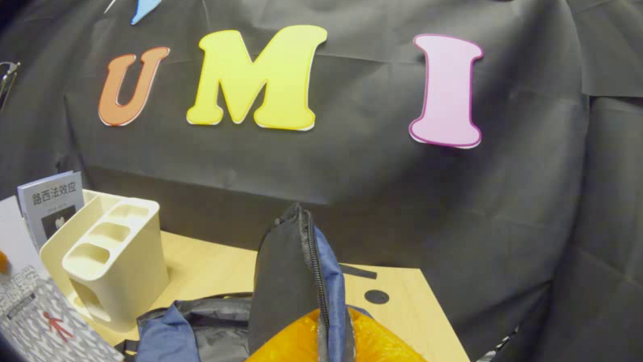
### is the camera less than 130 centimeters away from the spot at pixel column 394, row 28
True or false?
true

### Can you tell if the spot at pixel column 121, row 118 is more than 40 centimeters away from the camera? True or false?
true

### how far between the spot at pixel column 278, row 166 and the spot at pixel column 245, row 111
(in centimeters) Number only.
18.4

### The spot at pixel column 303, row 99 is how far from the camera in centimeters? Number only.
60.0

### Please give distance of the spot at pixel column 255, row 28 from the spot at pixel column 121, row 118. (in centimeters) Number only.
53.3

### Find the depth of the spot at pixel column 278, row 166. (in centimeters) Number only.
62.7

